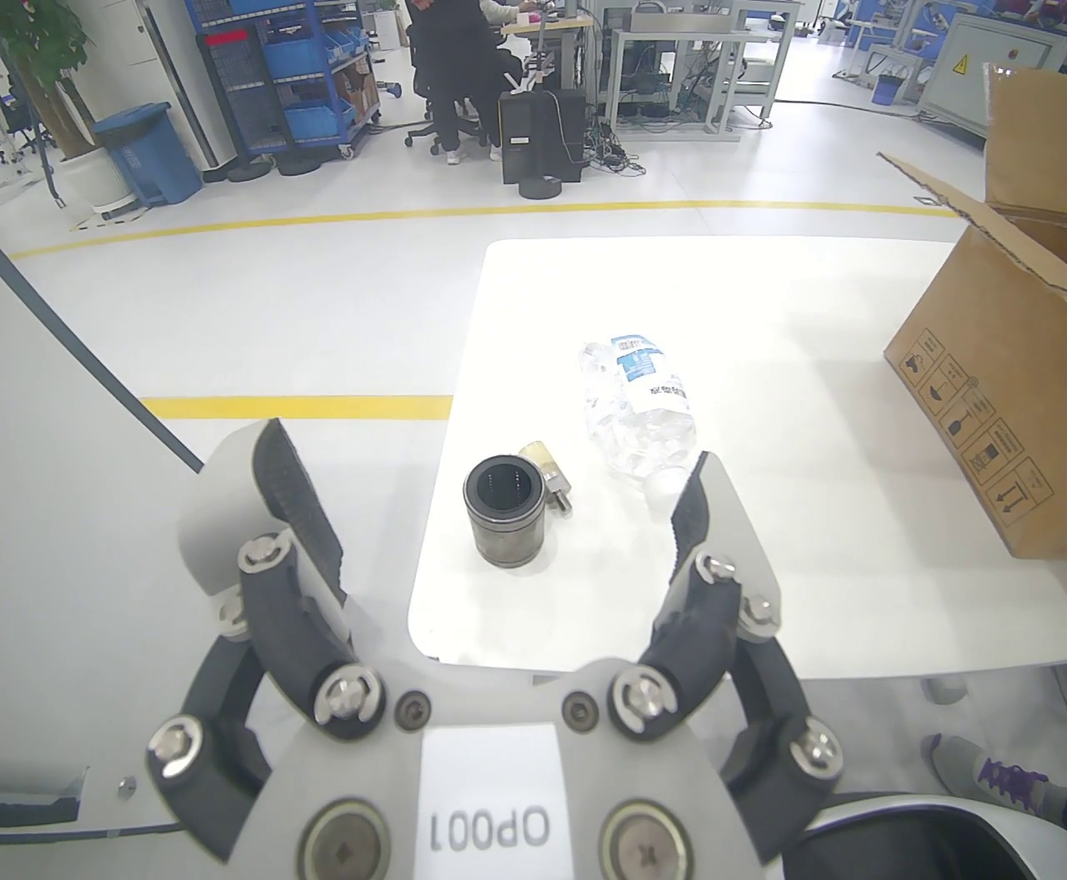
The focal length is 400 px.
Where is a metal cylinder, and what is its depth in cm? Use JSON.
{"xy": [507, 517], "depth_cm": 23.6}
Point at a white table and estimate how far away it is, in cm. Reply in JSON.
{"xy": [748, 285], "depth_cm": 50.7}
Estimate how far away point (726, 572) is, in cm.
8.5
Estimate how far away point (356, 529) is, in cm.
99.0
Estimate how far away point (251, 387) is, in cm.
136.2
